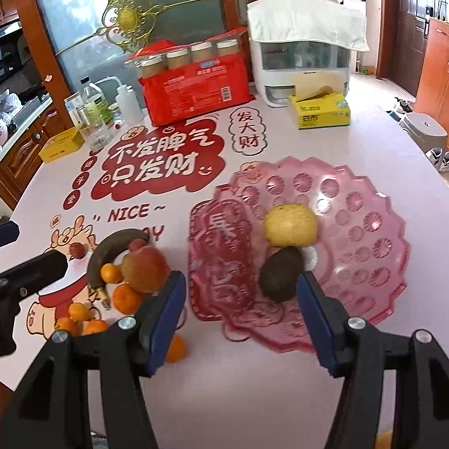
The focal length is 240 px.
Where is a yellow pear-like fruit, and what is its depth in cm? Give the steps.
Pixel: (291, 225)
Endpoints: (263, 224), (318, 224)
Size in pixels = 318 - 263 = 55 px
Physical size ~ 7.2 cm
Distance = focal length * physical size / size in pixels = 240 * 7.2 / 55 = 31.4 cm
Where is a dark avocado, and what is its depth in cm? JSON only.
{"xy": [279, 272], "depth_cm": 26.7}
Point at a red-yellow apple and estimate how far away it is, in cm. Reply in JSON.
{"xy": [144, 269], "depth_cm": 29.1}
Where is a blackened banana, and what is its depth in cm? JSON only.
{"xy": [110, 252], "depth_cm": 35.4}
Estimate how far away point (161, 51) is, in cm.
48.9
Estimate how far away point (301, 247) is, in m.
0.336
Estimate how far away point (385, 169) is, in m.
0.420
